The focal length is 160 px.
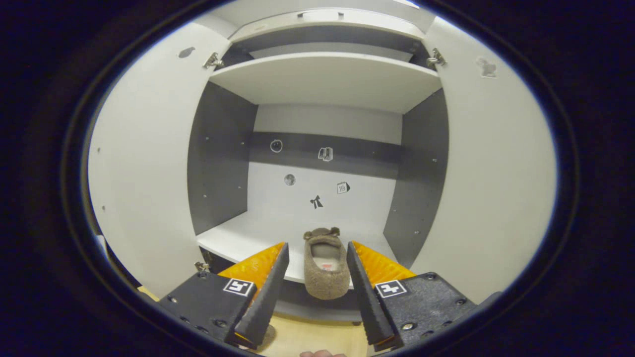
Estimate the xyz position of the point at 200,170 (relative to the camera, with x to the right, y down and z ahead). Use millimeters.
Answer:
(-252, -30, 270)

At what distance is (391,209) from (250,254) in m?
0.387

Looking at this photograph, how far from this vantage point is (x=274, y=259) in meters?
0.117

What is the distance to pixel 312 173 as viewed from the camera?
1.472ft

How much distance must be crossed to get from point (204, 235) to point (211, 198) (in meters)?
0.106

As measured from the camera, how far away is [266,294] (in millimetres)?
69

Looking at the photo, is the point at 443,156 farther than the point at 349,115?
No

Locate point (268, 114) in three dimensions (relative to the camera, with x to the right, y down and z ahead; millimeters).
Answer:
(-154, -239, 437)

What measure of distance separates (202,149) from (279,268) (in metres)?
0.309

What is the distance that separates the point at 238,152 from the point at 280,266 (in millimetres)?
397

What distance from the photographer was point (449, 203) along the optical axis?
15.7cm

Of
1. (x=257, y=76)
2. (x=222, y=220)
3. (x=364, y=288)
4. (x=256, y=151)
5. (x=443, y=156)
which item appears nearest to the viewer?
(x=364, y=288)

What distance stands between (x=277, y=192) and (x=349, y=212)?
226 mm

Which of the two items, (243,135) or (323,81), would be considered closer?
(323,81)

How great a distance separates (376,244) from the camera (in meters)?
0.386

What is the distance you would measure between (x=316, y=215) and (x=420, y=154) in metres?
0.341

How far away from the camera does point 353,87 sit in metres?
0.266

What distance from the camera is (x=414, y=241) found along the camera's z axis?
0.768ft

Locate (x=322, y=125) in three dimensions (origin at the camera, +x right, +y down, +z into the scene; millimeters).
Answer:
(12, -181, 420)

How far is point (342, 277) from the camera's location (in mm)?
162

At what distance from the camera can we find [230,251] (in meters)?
0.273

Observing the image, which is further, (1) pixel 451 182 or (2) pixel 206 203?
(2) pixel 206 203

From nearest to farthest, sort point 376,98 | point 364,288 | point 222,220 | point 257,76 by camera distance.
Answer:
point 364,288 → point 257,76 → point 376,98 → point 222,220
